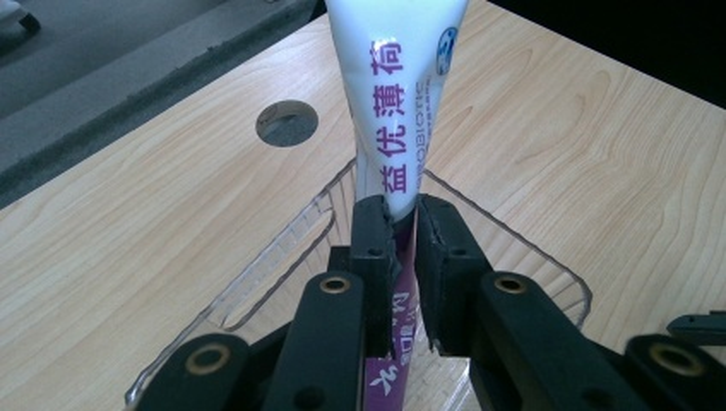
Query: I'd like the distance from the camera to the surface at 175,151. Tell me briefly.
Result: From the lens, the surface at 175,151 is about 282mm away.
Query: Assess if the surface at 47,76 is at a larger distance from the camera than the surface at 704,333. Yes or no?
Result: Yes.
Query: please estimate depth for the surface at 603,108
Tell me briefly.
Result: Measured from the camera, the surface at 603,108 is 299mm away.
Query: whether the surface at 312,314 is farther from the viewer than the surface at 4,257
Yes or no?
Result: No.
